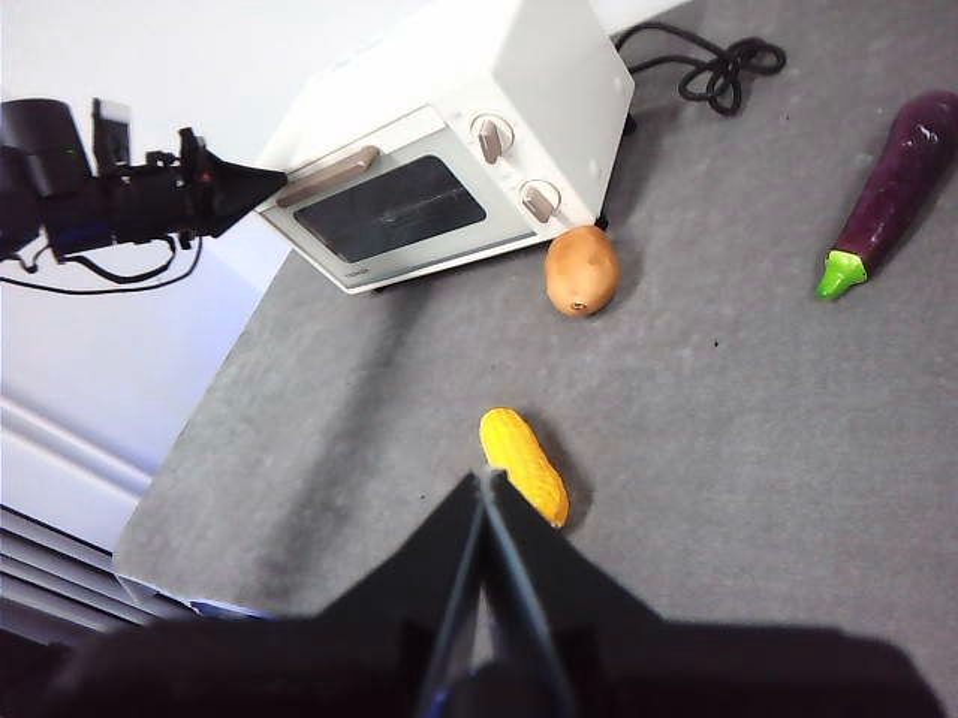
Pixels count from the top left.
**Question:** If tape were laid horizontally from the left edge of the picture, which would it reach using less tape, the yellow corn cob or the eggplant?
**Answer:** the yellow corn cob

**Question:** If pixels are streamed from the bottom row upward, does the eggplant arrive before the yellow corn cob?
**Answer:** no

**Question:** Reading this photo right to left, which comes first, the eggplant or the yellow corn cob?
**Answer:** the eggplant

